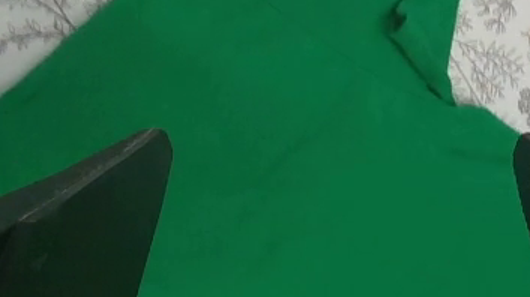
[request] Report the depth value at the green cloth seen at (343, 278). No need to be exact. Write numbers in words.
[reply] thirty-five centimetres
